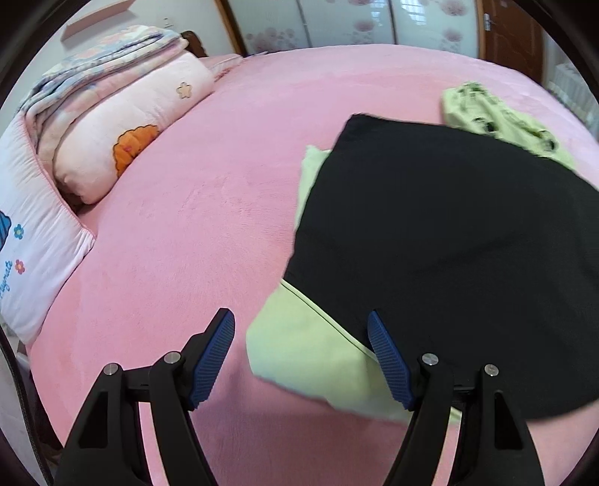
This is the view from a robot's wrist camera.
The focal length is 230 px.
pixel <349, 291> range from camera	5.8 inches
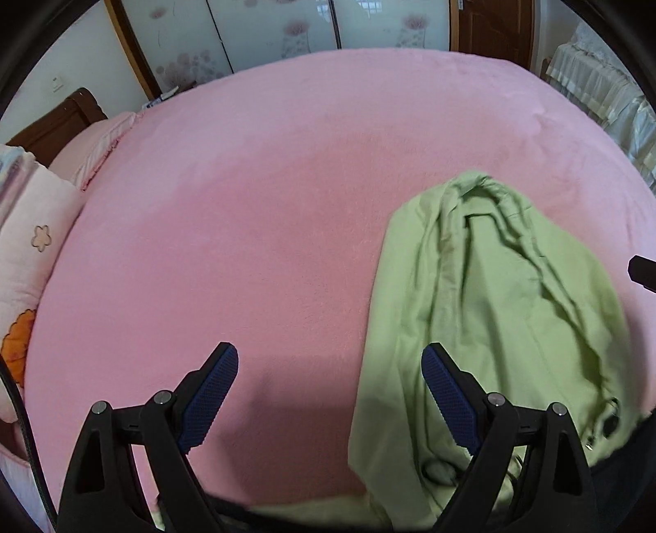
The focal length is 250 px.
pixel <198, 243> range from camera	9.9 inches
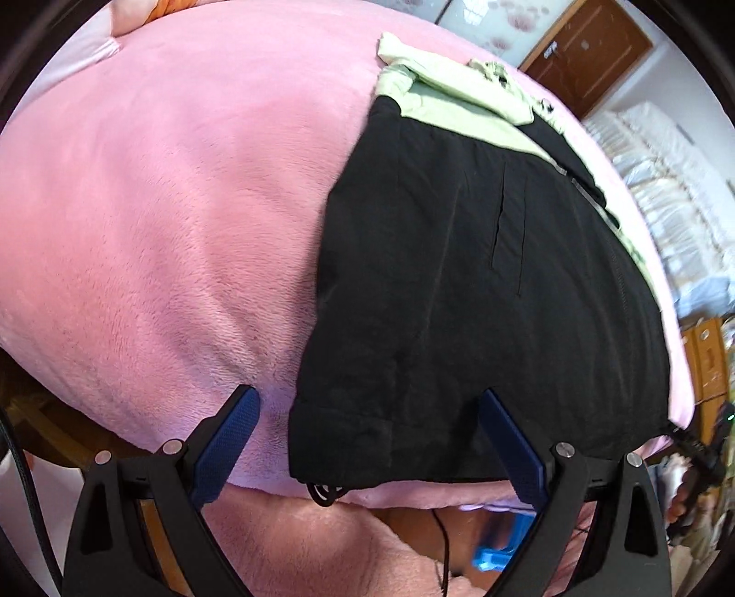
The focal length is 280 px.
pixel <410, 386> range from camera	4.3 inches
